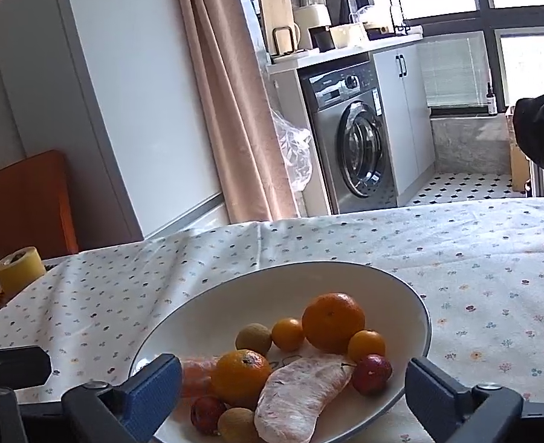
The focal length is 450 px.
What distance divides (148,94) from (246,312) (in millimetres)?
938

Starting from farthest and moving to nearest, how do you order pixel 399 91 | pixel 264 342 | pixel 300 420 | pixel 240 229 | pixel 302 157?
pixel 399 91
pixel 302 157
pixel 240 229
pixel 264 342
pixel 300 420

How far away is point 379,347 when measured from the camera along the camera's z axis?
0.276 m

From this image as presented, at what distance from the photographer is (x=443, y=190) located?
8.076 feet

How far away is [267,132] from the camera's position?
1396mm

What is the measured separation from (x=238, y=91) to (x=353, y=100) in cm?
76.8

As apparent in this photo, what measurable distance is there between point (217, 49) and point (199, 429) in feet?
3.888

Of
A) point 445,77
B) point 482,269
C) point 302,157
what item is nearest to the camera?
point 482,269

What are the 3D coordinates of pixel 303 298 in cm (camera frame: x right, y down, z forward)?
(2.5, 6.1, 35.8)

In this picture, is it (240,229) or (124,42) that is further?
(124,42)

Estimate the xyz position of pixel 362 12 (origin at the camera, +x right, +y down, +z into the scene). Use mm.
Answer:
(559, -1329, 2600)

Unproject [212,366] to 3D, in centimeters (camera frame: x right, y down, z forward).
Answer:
(-4.0, 9.6, 28.8)

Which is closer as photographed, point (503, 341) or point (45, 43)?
point (503, 341)

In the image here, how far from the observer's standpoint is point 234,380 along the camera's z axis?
0.867 ft

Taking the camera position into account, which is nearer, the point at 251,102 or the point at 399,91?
the point at 251,102

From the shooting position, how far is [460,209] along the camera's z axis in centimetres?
49.2

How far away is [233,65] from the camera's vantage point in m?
1.301

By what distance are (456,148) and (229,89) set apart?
1.892m

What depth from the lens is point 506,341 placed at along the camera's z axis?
271 mm

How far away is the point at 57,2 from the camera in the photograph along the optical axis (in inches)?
37.47

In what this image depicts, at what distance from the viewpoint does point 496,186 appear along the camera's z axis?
2.320 meters

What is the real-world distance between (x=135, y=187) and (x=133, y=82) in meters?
0.279

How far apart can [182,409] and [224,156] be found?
1107mm
